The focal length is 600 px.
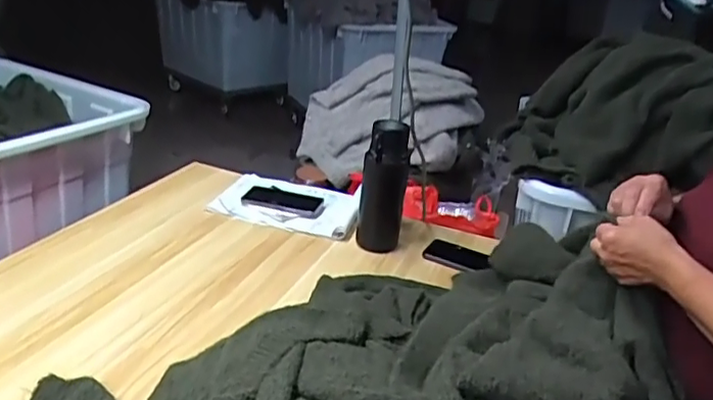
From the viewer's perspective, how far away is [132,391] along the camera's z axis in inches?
28.92

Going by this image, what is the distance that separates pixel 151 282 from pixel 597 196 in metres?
0.777

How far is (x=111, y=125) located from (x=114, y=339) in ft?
2.691

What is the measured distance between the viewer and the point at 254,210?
120.9 centimetres

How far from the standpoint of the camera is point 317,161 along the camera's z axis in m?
1.561

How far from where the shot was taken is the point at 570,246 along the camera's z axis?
3.126 feet

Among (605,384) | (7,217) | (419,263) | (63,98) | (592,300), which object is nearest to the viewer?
(605,384)

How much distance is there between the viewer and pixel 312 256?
111.8 centimetres

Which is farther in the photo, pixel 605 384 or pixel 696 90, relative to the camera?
pixel 696 90

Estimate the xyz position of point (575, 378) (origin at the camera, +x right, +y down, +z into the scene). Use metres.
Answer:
(0.232, 0.188, 0.636)

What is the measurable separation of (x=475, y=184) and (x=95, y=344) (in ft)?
2.874

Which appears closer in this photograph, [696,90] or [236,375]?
[236,375]

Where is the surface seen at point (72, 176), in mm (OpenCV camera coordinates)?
(-689, -58, 1458)

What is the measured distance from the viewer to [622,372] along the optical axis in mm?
643

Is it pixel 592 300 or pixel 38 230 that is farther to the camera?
pixel 38 230

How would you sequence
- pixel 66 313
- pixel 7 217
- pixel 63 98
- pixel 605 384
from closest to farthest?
pixel 605 384
pixel 66 313
pixel 7 217
pixel 63 98

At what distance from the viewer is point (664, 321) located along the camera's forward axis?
70.2 centimetres

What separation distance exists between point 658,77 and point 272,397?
37.72 inches

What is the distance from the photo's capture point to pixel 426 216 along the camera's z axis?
1327 mm

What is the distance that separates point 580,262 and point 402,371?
260mm

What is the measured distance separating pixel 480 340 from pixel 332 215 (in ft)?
1.657

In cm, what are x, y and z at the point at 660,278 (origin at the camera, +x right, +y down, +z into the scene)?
(33.0, 8.5, 65.4)

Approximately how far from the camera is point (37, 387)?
69.7 centimetres
